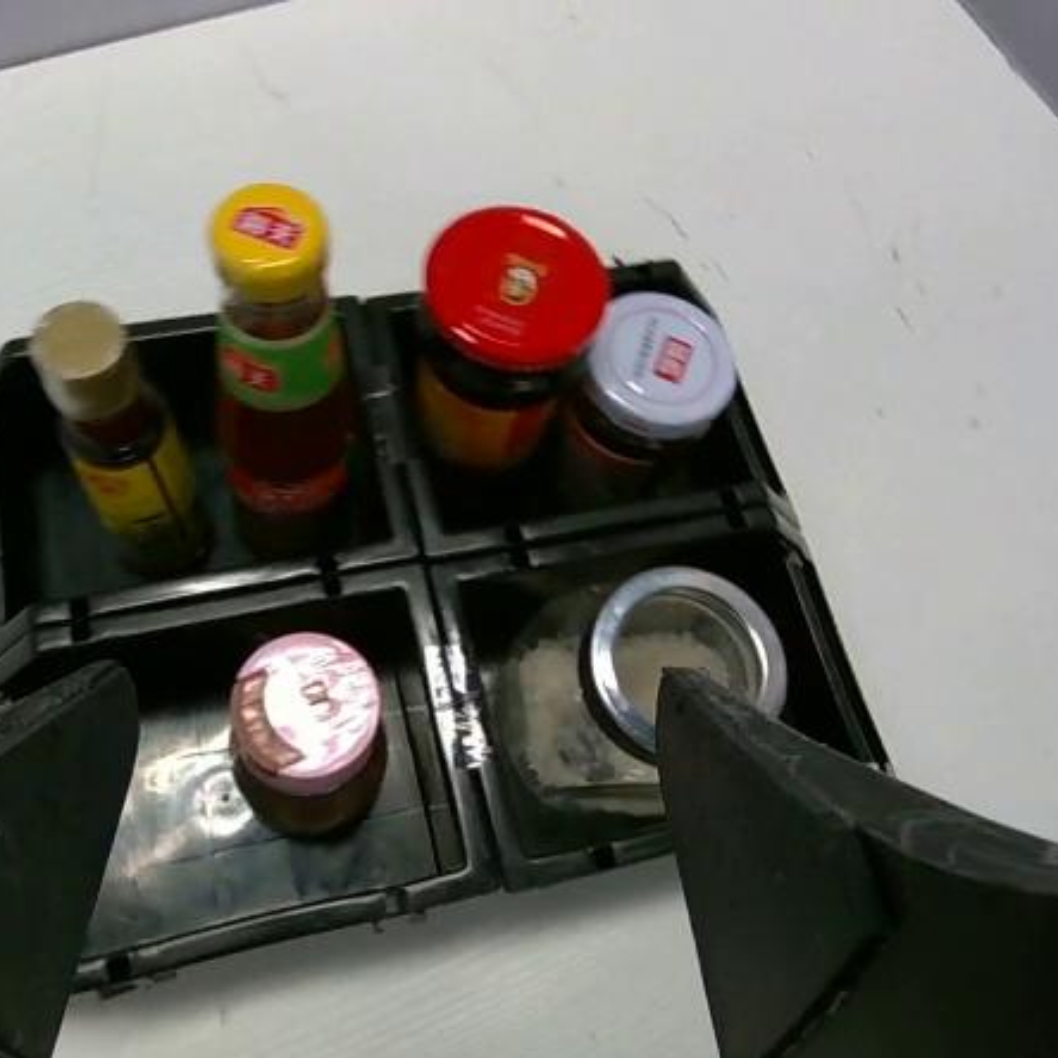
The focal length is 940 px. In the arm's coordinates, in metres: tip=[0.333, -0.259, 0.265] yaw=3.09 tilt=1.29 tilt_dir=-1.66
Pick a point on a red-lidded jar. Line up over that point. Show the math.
Red-lidded jar: at (515, 284)
Going straight down, the gripper lands at: (336, 864)
Error right in the picture ≈ 0.050 m
Error up in the picture ≈ 0.179 m
Picture right, in the arm's axes = (cos(yaw), sin(yaw)) = (cos(3.09), sin(3.09)) = (-0.999, 0.052)
Picture up, in the arm's axes = (-sin(yaw), cos(yaw)) = (-0.052, -0.999)
Move = error right * picture right + error up * picture up = 0.050 * (-0.999, 0.052) + 0.179 * (-0.052, -0.999) = (-0.059, -0.176) m
Target = tip + move = (0.333, -0.259) + (-0.059, -0.176) = (0.274, -0.435) m
Distance to move = sqrt((-0.059)^2 + (-0.176)^2) = 0.186 m
Lined up before moving (within 0.02 m)? 0.186 >= 0.02, so no
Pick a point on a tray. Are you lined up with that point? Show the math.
Tray: at (451, 513)
Going straight down, the gripper lands at: (336, 864)
Error right in the picture ≈ 0.038 m
Error up in the picture ≈ 0.125 m
Picture right, in the arm's axes = (cos(yaw), sin(yaw)) = (cos(3.09), sin(3.09)) = (-0.999, 0.052)
Picture up, in the arm's axes = (-sin(yaw), cos(yaw)) = (-0.052, -0.999)
Move = error right * picture right + error up * picture up = 0.038 * (-0.999, 0.052) + 0.125 * (-0.052, -0.999) = (-0.044, -0.123) m
Target = tip + move = (0.333, -0.259) + (-0.044, -0.123) = (0.289, -0.382) m
Distance to move = sqrt((-0.044)^2 + (-0.123)^2) = 0.131 m
Lined up (within 0.02 m)? 0.131 >= 0.02, so no
